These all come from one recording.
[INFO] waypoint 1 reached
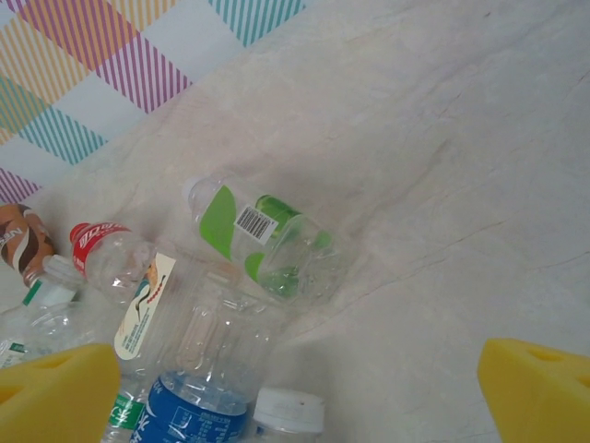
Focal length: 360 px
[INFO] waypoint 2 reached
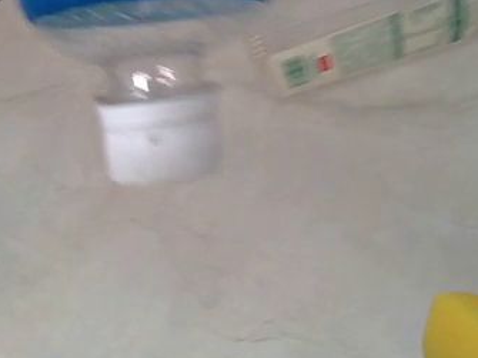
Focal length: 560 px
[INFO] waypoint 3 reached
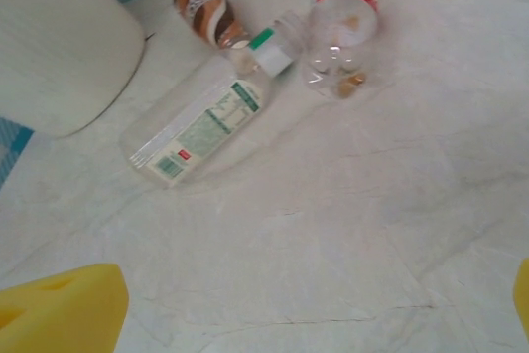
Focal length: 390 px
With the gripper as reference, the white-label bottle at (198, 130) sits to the left.
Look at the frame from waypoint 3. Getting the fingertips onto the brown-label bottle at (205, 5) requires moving 12 centimeters to the left, 1 centimeter up and 38 centimeters forward.
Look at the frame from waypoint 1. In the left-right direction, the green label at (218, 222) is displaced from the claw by 5 centimeters to the left.
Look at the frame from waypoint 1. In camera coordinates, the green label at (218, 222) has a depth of 26 centimeters.
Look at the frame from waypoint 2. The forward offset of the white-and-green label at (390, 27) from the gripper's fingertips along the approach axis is 23 centimeters.
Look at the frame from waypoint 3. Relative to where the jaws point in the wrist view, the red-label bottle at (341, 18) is 2 centimeters up.
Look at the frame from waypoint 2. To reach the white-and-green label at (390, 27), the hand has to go right.
